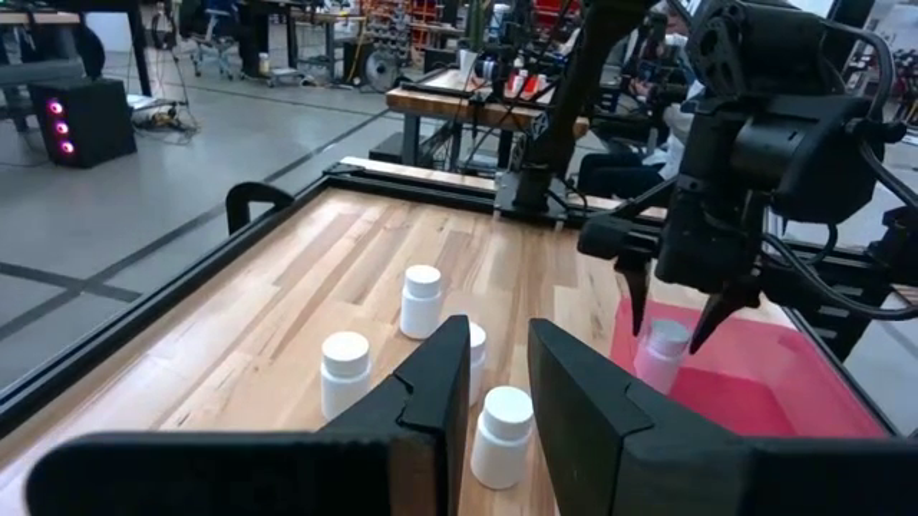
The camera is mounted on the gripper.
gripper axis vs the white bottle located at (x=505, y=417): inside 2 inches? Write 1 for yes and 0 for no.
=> 0
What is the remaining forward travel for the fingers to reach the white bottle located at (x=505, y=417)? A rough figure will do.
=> 0.17 metres forward.
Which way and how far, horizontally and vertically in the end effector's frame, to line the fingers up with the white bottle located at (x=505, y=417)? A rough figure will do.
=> 0.02 metres right, 0.15 metres down.
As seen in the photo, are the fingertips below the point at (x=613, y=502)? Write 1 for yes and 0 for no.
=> 0.
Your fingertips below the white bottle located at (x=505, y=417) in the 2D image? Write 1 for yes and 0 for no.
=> 0.
